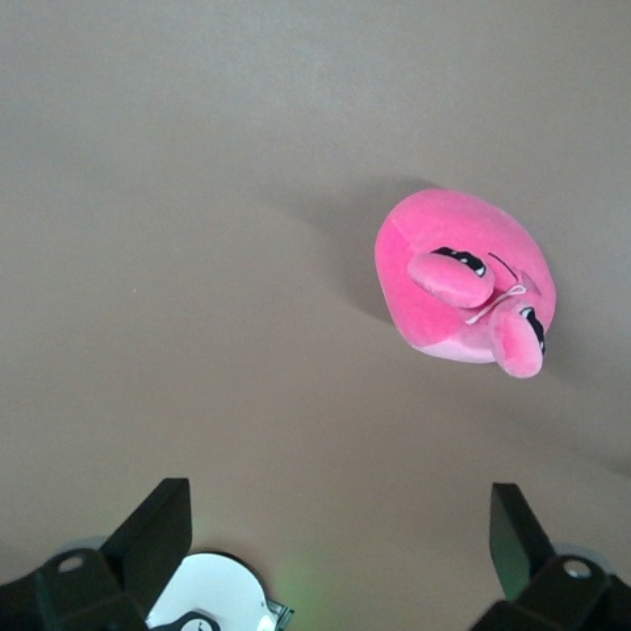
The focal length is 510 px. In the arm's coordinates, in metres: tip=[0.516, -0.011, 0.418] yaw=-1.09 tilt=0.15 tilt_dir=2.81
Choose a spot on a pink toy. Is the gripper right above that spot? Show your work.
Pink toy: at (464, 276)
Spot straight below the gripper: (398, 328)
Error right in the image ≈ 0.051 m
Error up in the image ≈ 0.055 m
Image right, in the arm's axes = (cos(yaw), sin(yaw)) = (cos(-1.09), sin(-1.09)) = (0.462, -0.887)
Image up, in the arm's axes = (-sin(yaw), cos(yaw)) = (0.887, 0.462)
Move = error right × image right + error up × image up = 0.051 × (0.462, -0.887) + 0.055 × (0.887, 0.462) = (0.072, -0.020) m
Target = tip + move = (0.516, -0.011) + (0.072, -0.020) = (0.588, -0.031) m
Distance to move = √(0.072² + (-0.020)²) = 0.075 m
Lined up (within 0.02 m)? 0.075 ≥ 0.02, so no
